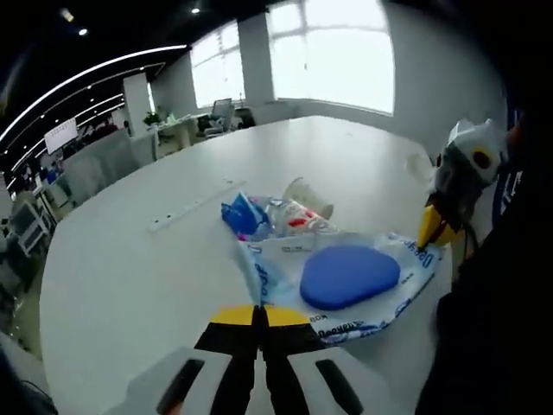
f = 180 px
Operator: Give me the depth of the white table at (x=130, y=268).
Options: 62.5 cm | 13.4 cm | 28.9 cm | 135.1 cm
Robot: 28.9 cm
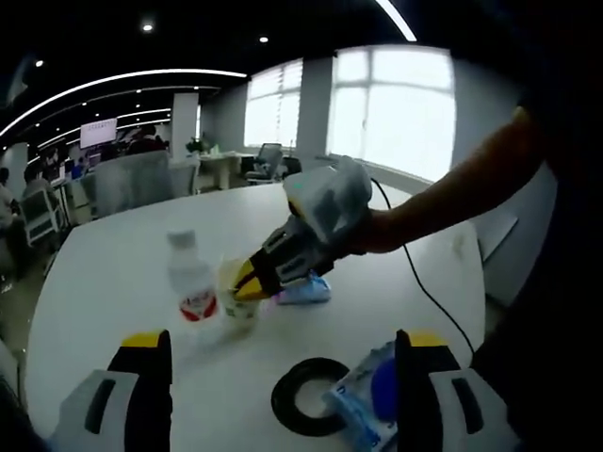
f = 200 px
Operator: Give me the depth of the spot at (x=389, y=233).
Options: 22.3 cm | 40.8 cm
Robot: 22.3 cm
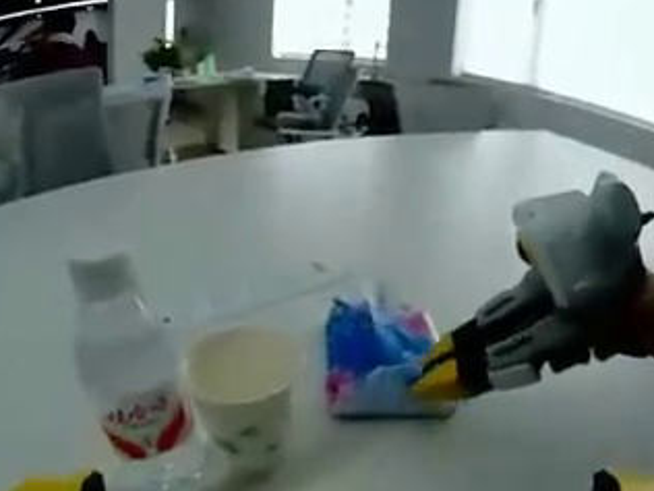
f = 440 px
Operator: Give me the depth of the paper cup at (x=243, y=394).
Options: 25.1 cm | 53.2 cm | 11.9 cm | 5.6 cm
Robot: 25.1 cm
